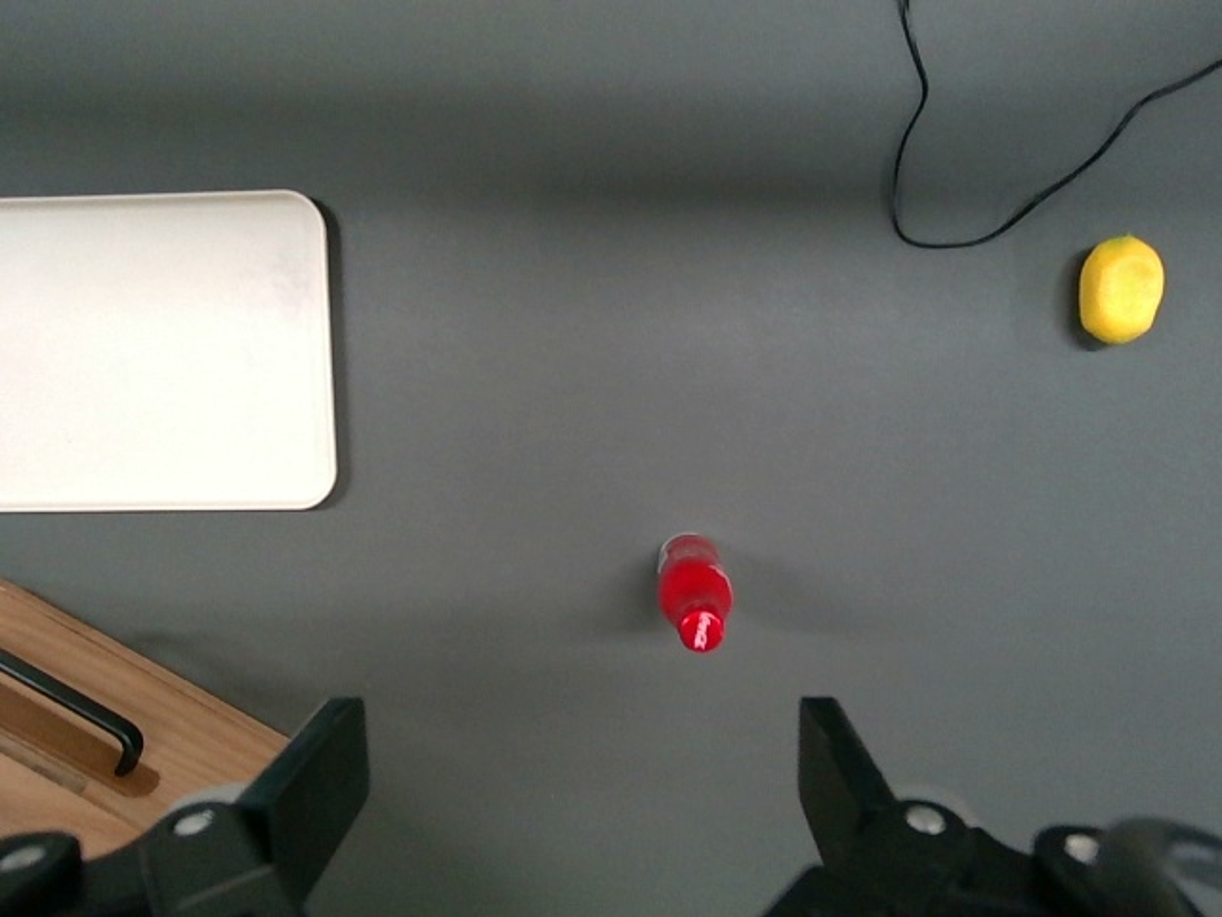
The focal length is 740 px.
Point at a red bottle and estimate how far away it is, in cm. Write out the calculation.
Position in the image: (694, 583)
Edges: (659, 593), (732, 593)
Size in pixels = 732 - 659 = 73 px
Physical size ≈ 4.9 cm
Depth = focal length × physical size / size in pixels = 740 × 4.9 / 73 = 49.7 cm
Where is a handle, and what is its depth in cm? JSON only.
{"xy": [48, 686], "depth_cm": 52.3}
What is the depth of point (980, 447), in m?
0.611
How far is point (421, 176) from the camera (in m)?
0.609
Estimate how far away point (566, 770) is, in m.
0.652
